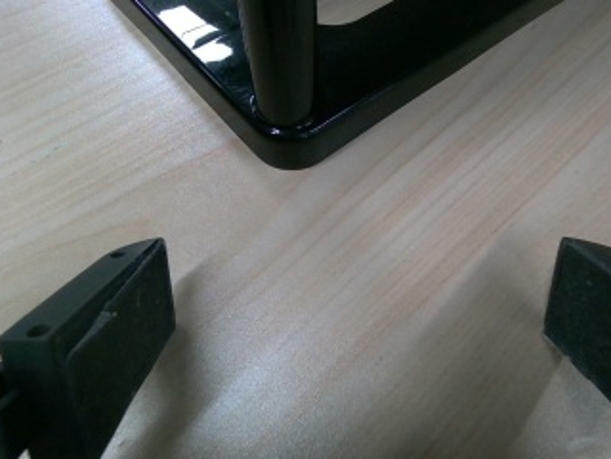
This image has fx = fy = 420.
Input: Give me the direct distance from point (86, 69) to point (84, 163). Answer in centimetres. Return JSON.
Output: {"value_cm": 3.8}
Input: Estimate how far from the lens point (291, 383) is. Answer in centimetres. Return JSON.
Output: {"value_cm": 9.3}
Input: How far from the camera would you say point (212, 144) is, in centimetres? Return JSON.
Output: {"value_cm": 12.3}
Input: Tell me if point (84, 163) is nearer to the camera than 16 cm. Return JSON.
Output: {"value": true}
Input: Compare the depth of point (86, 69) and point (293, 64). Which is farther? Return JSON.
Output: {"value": "point (86, 69)"}
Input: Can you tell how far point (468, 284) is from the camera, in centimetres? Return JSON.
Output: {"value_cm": 10.2}
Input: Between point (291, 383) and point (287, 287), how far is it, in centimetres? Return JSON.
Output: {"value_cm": 2.2}
